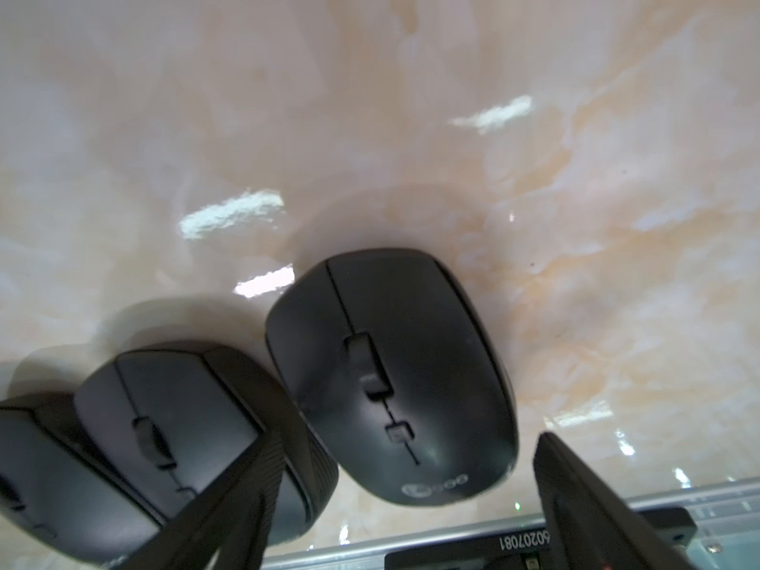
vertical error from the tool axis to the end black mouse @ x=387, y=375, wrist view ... up 3.4 centimeters
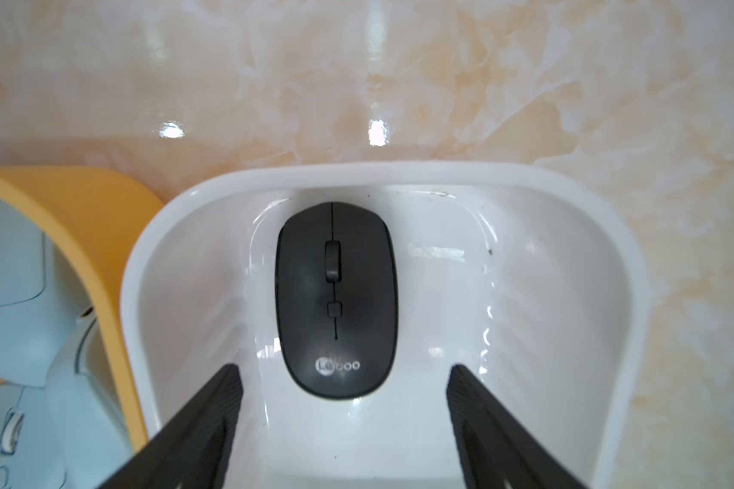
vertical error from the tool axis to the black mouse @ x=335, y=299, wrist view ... up 0.3 centimeters
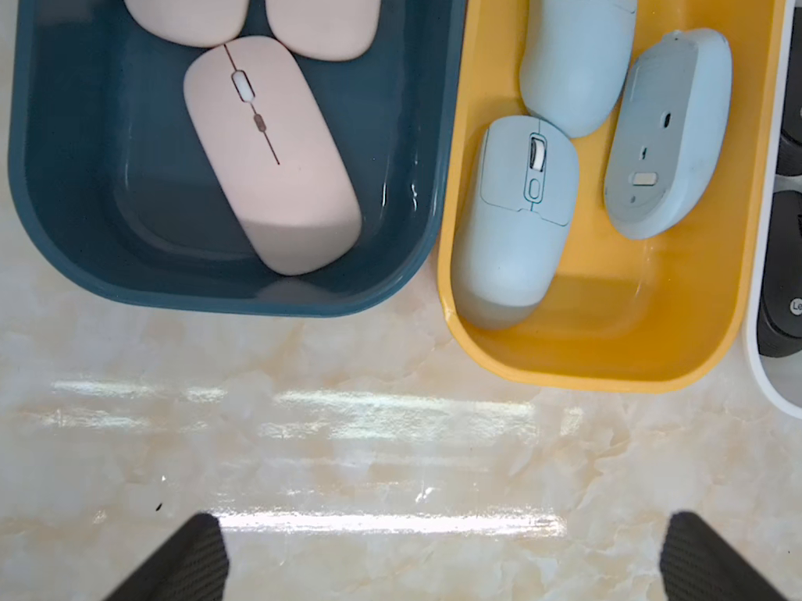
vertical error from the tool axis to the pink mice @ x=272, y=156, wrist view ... up 1.3 centimeters
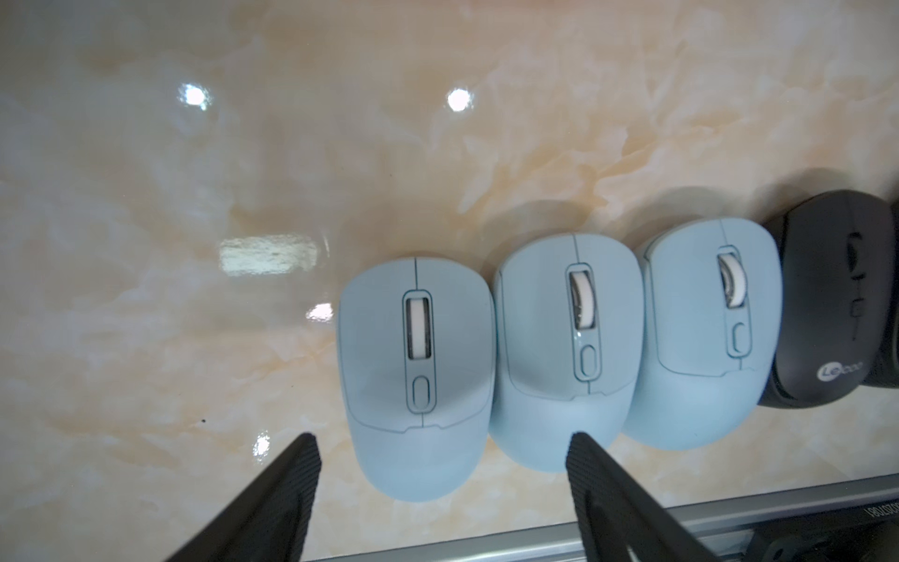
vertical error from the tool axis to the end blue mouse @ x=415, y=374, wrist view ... up 1.0 centimeters
